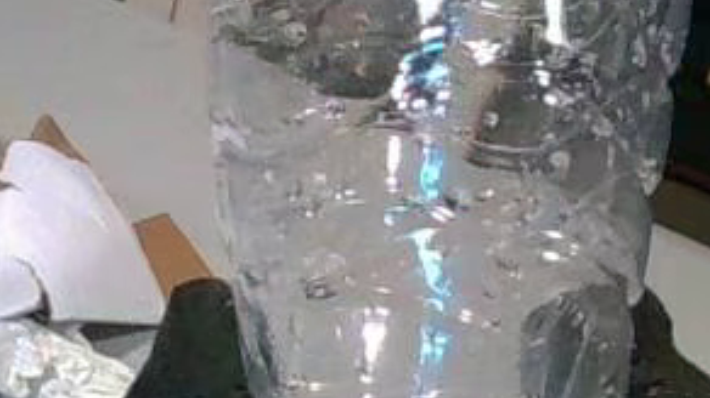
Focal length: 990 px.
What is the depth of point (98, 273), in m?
0.35
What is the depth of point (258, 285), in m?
0.07
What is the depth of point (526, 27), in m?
0.07
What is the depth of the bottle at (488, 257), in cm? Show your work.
Real size ~ 3.2 cm
Edges: (232, 257), (645, 257)
Size in pixels = 645 - 232 = 413 px
Depth = focal length * real size / size in pixels = 990 * 3.2 / 413 = 7.7 cm
